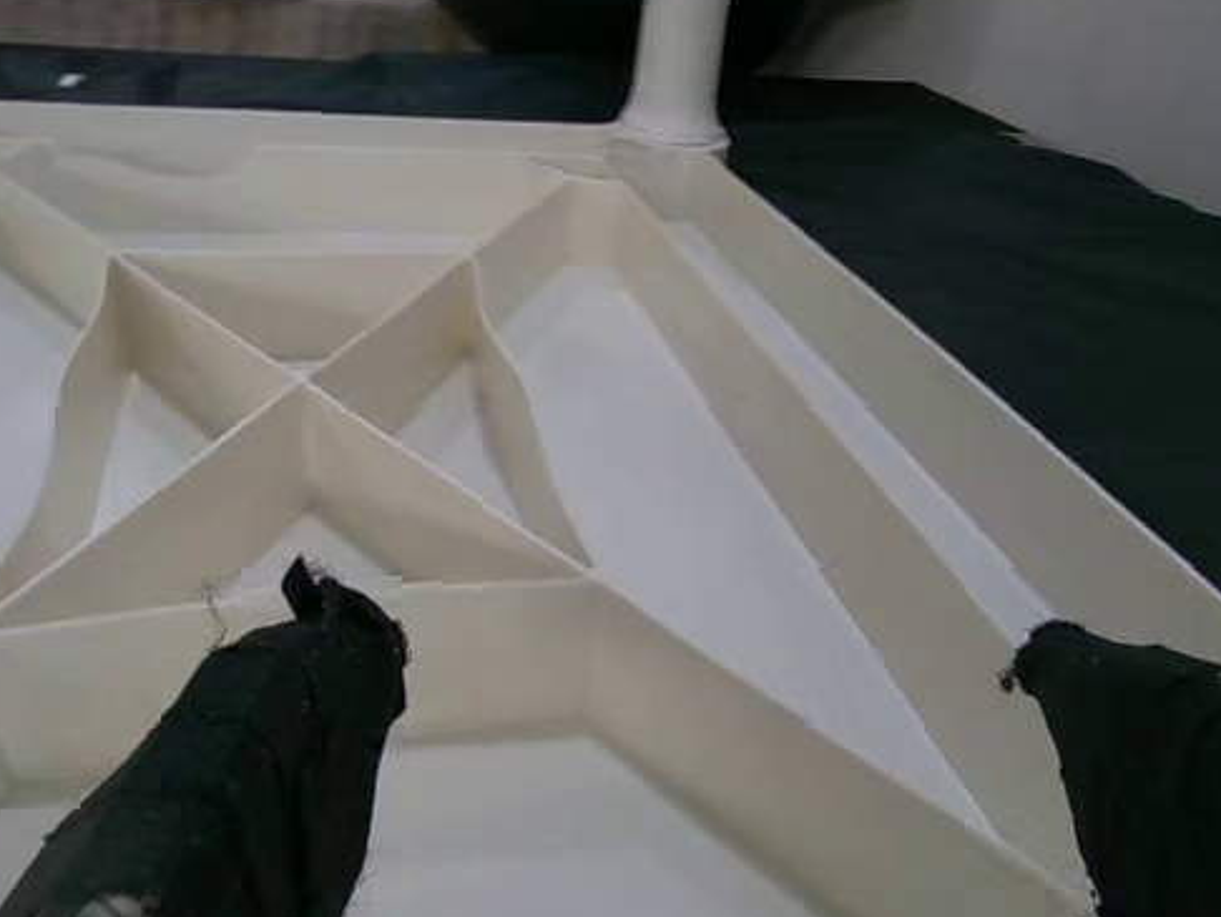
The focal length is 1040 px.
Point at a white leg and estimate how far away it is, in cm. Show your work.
Pixel: (669, 114)
Endpoints: (639, 33), (722, 38)
Size in pixels = sqrt((722 - 639)^2 + (38 - 33)^2) = 83 px
True size ≈ 3.6 cm
Depth = focal length * true size / size in pixels = 1040 * 3.6 / 83 = 45.1 cm
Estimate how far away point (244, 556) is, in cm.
23.3
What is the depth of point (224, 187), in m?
0.401
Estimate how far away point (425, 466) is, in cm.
22.4
